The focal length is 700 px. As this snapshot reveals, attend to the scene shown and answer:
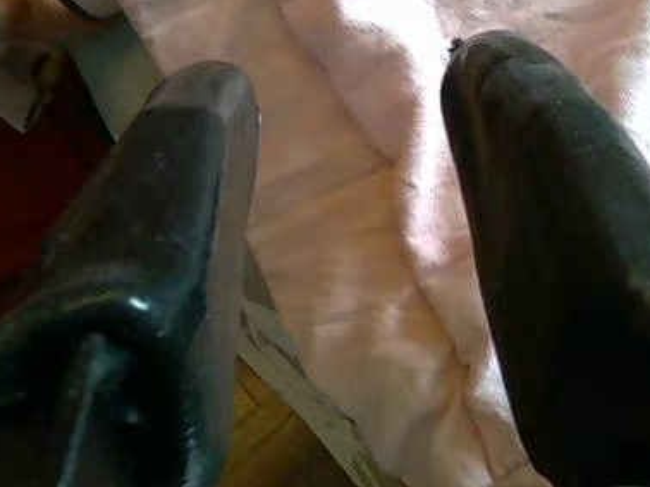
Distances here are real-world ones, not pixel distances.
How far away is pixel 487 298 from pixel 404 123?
0.352ft

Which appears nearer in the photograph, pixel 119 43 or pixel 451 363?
pixel 451 363

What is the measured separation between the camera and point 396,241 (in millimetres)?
195

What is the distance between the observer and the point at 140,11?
0.722 feet

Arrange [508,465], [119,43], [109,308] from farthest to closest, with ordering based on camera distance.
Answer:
1. [119,43]
2. [508,465]
3. [109,308]

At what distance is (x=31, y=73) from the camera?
326 mm

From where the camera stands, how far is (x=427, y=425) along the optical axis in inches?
7.56

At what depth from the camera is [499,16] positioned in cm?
19.4

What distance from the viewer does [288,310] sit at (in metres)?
0.220

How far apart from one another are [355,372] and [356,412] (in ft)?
0.039

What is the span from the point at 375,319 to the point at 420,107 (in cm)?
6.2

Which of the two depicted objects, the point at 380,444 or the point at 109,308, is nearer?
the point at 109,308

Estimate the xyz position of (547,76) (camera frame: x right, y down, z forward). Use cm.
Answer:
(2.5, -1.9, 7.6)

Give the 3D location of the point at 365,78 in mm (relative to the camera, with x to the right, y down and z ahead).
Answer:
(11, -47, 191)

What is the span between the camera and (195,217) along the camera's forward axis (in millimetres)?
63

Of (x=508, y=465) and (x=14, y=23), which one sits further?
(x=14, y=23)

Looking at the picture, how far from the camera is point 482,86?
8.4 cm

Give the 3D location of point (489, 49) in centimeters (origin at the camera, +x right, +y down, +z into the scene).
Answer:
(2.2, -2.6, 8.9)

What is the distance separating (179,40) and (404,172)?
0.292 ft

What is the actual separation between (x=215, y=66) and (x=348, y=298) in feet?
0.390

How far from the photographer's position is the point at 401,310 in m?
0.195

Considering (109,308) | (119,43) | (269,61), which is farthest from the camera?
(119,43)

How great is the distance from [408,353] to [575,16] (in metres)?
0.107
